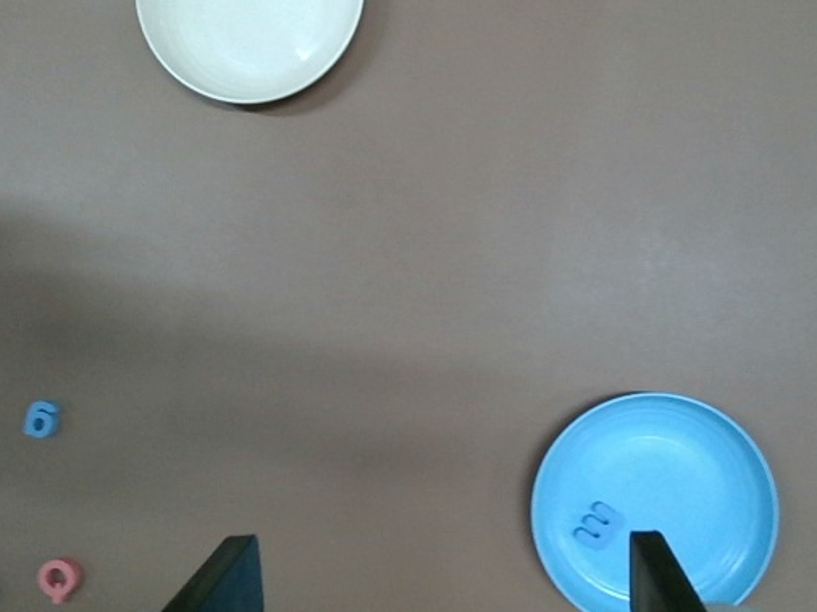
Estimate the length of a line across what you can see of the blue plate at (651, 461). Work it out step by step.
Actual size ≈ 19.7 cm
Edge pixels: (535, 537), (771, 476)
Size in pixels = sqrt((771 - 535)^2 + (537 - 476)^2) = 244 px
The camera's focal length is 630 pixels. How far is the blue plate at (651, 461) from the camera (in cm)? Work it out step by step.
Distance from the camera = focal length * actual size / size in pixels = 630 * 19.7 / 244 = 50.9 cm
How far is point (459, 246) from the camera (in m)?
0.536
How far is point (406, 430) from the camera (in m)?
0.537
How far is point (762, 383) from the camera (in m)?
0.521
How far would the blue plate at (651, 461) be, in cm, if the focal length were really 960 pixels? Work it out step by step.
Distance from the camera = focal length * actual size / size in pixels = 960 * 19.7 / 244 = 77.5 cm
